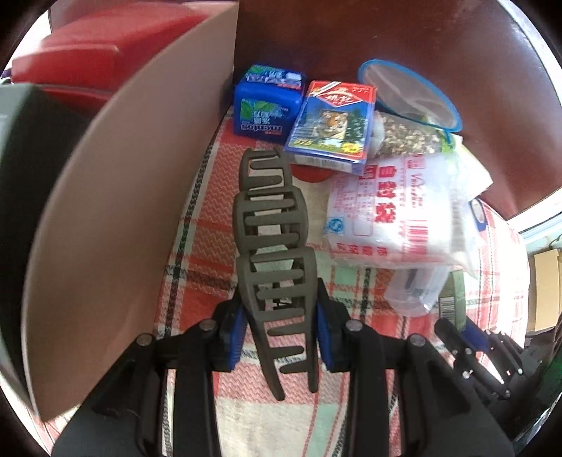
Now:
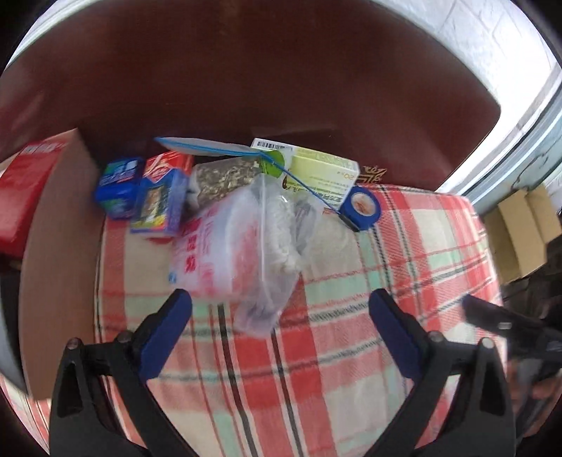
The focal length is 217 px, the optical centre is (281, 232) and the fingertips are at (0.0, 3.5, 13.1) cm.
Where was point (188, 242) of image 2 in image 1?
[378, 187]
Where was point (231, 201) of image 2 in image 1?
[442, 163]
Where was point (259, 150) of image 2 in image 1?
[435, 126]
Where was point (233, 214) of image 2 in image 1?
[451, 176]
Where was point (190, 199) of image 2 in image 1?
[372, 142]
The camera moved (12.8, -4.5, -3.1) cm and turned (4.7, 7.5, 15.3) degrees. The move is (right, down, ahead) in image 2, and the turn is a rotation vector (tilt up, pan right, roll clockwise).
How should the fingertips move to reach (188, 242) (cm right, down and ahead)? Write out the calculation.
Same point in image 1: (378, 187)
Lens distortion: too large to triangulate
Depth ≈ 18.5 cm
Right of the camera ≈ -8.5 cm
Down from the camera ≈ 0.9 cm
Offset = (right, down, depth) - fingertips = (-8.5, 0.9, 18.5) - (0.0, 3.5, 13.1) = (-8.5, -2.6, 5.4) cm
Would closing now pinch that exact spot? no
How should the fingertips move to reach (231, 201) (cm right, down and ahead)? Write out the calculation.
Same point in image 1: (442, 163)
Lens distortion: too large to triangulate
Depth ≈ 17.6 cm
Right of the camera = (x - centre x) * depth / focal length = (231 - 281) * 17.6 / 217 = -4.1 cm
Down from the camera = (y - centre y) * depth / focal length = (201 - 232) * 17.6 / 217 = -2.5 cm
Offset = (right, down, depth) - fingertips = (-4.1, -2.5, 17.6) - (0.0, 3.5, 13.1) = (-4.1, -6.0, 4.5) cm
Would closing now pinch that exact spot? no
